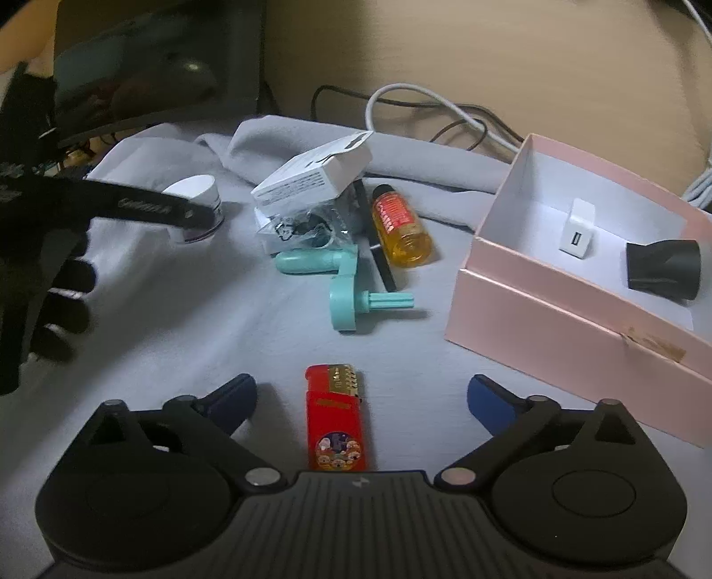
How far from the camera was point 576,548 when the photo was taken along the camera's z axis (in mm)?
33

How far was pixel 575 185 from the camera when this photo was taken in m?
0.240

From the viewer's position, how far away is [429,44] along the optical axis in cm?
28.7

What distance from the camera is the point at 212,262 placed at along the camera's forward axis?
230 mm

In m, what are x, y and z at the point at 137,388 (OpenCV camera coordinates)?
(-0.129, 0.047, 0.153)

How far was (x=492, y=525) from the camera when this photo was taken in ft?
0.142

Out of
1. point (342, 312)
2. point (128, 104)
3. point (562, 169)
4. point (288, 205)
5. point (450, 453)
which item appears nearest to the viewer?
point (450, 453)

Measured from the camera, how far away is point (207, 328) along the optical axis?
0.187 m

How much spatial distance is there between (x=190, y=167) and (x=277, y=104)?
0.612ft

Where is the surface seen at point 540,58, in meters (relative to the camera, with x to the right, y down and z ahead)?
(0.188, -0.264, 0.242)

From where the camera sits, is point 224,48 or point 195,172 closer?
point 224,48

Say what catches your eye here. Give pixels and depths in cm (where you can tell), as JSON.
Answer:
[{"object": "white adapter", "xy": [577, 234], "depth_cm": 21.0}, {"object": "jar", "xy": [198, 189], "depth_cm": 22.9}, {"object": "black nozzle", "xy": [664, 269]}, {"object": "white retail box", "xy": [316, 176], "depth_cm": 19.3}, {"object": "teal crank handle", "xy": [351, 294], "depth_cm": 17.2}, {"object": "red lighter", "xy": [336, 422], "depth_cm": 13.6}]

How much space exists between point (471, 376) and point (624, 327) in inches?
3.28

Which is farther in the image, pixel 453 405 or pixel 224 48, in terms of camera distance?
pixel 224 48

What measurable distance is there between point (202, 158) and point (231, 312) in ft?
0.799

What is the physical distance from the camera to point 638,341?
109 millimetres

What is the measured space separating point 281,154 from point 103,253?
203mm

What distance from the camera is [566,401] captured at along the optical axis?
0.148 metres
